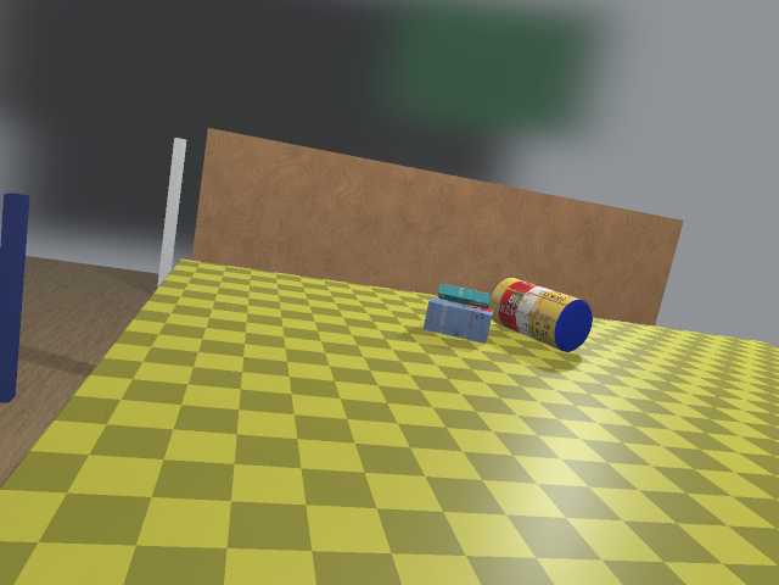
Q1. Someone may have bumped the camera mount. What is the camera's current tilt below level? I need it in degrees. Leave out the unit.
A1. 10

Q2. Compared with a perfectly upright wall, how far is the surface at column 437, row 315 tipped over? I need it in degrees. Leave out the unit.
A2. 0

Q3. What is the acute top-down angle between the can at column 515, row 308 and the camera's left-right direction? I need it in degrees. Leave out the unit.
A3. 56

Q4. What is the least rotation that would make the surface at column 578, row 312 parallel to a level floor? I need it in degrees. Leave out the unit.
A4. 89

